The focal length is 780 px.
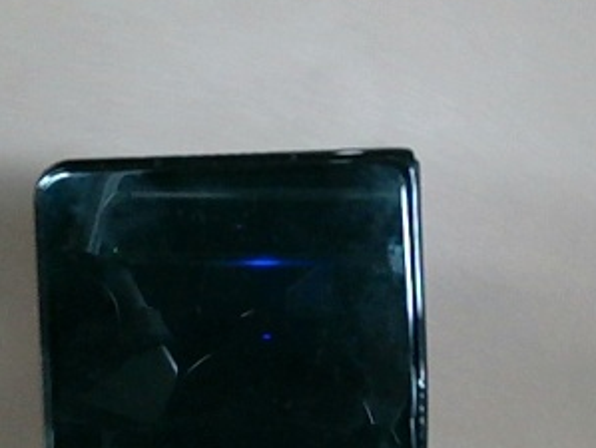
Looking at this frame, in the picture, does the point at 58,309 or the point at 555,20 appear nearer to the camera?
the point at 58,309

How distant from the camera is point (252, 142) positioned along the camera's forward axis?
27.5cm

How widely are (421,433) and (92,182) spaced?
75 millimetres

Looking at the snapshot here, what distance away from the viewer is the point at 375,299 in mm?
139

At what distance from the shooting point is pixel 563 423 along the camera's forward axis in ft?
1.05

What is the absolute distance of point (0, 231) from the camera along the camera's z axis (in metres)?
0.26

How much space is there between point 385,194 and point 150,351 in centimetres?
5.1

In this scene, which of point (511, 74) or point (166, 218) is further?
point (511, 74)

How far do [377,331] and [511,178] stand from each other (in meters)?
0.18

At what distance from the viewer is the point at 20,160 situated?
25.6 cm

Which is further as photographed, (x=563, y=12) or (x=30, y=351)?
(x=563, y=12)

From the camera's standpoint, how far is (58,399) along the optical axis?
14.0cm

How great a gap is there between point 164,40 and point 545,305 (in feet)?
0.59

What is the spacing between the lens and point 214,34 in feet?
0.88

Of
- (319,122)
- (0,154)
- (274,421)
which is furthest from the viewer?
(319,122)

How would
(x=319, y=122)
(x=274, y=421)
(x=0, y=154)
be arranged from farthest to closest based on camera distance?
(x=319, y=122)
(x=0, y=154)
(x=274, y=421)

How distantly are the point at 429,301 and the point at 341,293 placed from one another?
0.547 ft

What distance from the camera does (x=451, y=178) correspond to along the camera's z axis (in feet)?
0.97

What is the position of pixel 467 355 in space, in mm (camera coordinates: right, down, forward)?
(67, 52, 306)

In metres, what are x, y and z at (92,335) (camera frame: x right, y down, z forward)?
(-0.037, 0.020, 0.140)

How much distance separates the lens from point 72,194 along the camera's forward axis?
0.459 ft

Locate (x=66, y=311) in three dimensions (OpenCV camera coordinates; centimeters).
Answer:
(-4.2, 1.6, 14.0)
